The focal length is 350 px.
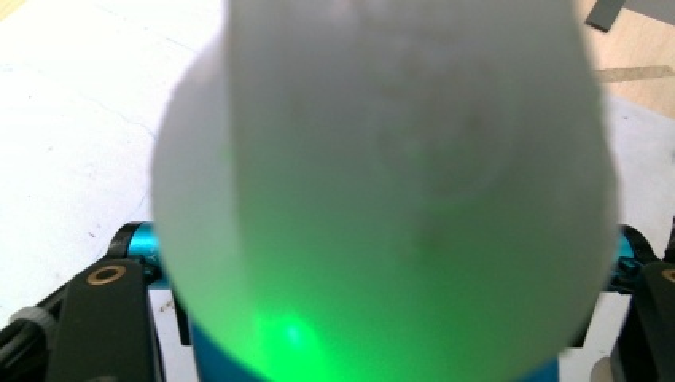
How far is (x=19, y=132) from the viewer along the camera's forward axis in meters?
0.24

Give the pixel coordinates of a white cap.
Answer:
[382,191]

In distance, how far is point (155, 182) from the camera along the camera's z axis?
0.723 ft

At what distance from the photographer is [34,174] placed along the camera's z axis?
23.1 cm

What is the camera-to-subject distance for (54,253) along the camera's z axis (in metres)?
0.21

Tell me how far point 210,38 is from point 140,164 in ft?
0.37

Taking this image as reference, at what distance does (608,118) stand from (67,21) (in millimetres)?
425

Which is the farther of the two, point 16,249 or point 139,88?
point 139,88

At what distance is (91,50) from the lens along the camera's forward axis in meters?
0.27

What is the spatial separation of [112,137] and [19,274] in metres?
0.10

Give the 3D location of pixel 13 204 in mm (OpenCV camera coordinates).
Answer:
(-211, 9, 223)

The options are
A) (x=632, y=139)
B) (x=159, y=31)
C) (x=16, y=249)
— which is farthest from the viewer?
(x=159, y=31)

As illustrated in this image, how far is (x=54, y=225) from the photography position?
21.8 cm

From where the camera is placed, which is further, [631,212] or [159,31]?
[159,31]

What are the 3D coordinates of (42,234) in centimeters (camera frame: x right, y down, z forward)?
(-18.6, 2.7, 21.6)

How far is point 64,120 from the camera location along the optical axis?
0.25 m

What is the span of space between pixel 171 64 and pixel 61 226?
0.14 m

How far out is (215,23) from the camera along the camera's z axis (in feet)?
0.91
